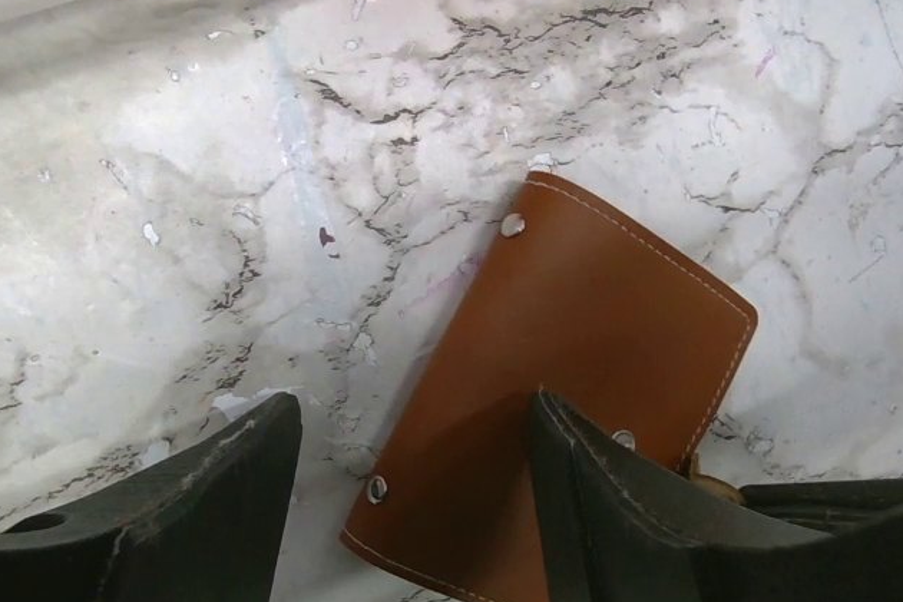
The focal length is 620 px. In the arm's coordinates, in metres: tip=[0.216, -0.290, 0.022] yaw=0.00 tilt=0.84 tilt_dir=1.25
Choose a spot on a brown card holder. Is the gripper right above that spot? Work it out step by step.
Brown card holder: at (596, 317)
Spot straight below the gripper: (406, 401)
Gap right in the picture: about 0.047 m
Gap up in the picture: about 0.020 m
Picture right, in the arm's axes = (cos(yaw), sin(yaw)) = (cos(0.00), sin(0.00)) = (1.000, 0.000)
Picture up, in the arm's axes = (-sin(yaw), cos(yaw)) = (0.000, 1.000)
Move = gap right * picture right + gap up * picture up = 0.047 * (1.000, 0.000) + 0.020 * (0.000, 1.000) = (0.047, 0.020) m
Target = tip + move = (0.216, -0.290) + (0.047, 0.020) = (0.263, -0.270) m
Length of the move = sqrt(0.047^2 + 0.020^2) = 0.051 m
Lined up (within 0.02 m)? 0.051 >= 0.02, so no
